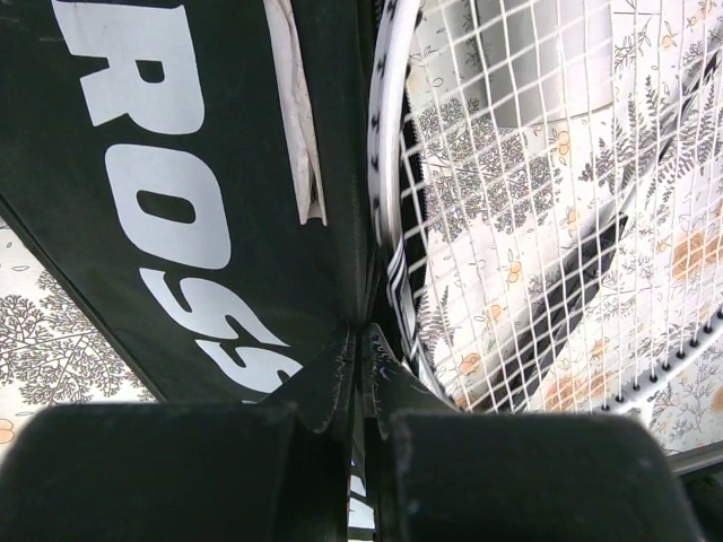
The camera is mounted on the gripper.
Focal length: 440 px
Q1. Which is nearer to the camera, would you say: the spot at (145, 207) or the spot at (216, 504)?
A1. the spot at (216, 504)

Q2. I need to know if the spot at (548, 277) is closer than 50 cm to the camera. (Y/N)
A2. Y

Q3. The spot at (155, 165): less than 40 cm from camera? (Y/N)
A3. Y

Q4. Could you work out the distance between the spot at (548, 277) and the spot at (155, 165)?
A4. 28.2 cm

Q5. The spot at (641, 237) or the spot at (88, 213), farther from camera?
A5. the spot at (641, 237)

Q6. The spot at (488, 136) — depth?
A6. 28.4 cm

